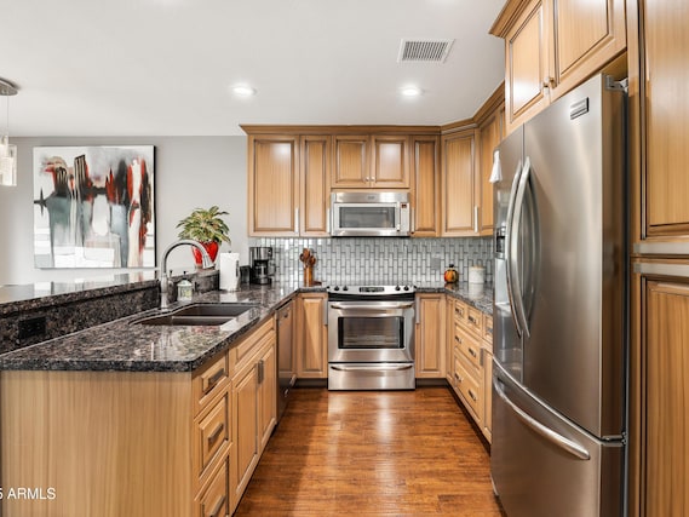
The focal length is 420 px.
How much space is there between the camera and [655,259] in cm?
107

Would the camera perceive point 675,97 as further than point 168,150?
No

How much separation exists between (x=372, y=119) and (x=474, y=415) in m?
2.64

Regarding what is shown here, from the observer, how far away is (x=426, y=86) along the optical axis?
305 centimetres

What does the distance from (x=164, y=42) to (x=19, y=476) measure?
2.27 metres

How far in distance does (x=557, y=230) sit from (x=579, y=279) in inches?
7.5

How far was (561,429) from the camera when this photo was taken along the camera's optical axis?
1.38 metres

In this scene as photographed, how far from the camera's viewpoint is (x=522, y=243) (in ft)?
5.15

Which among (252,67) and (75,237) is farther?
(75,237)

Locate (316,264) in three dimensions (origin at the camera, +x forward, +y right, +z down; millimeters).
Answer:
(4465, -292, 64)

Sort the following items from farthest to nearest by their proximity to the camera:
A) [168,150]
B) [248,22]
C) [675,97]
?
[168,150], [248,22], [675,97]

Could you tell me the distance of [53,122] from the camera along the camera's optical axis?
4.12 metres

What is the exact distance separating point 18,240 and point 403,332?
426 cm

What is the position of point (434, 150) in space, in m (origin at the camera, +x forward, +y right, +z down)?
(4.11, 0.89, -1.07)

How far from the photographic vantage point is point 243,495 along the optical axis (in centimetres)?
213

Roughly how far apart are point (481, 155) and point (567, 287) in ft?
8.80

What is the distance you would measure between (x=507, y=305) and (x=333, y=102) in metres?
2.32

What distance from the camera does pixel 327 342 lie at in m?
3.81

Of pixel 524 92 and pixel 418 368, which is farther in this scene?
pixel 418 368

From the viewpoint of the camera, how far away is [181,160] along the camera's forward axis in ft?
15.0

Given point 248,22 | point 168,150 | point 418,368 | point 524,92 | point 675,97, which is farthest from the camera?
point 168,150

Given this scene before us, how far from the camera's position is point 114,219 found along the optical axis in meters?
4.54

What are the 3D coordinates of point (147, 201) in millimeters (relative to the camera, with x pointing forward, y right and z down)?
(4529, -2102, -608)
